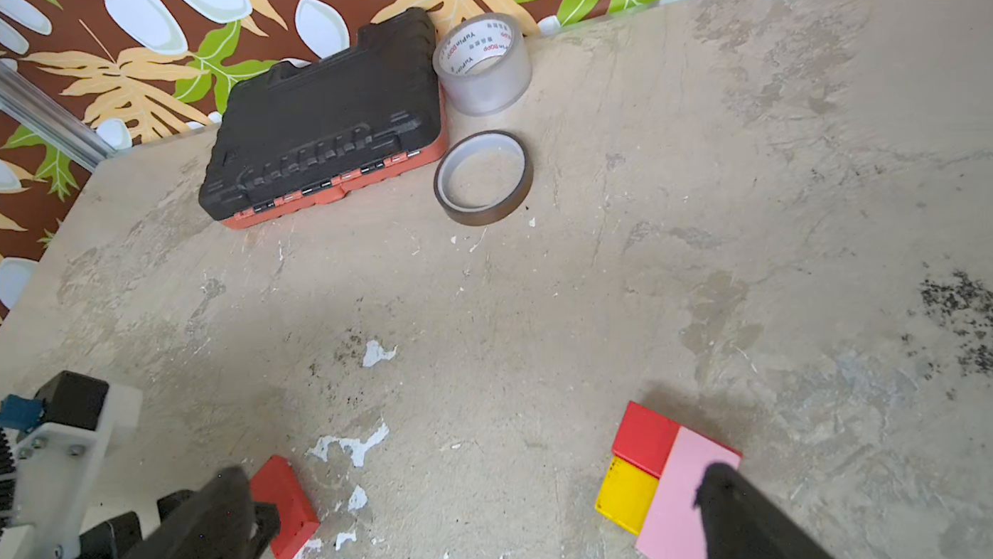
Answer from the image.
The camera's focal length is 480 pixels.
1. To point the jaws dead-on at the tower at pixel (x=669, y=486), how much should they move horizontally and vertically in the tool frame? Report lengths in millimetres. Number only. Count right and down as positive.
[100, 131]
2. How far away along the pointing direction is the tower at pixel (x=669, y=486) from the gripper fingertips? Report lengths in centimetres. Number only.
9.5
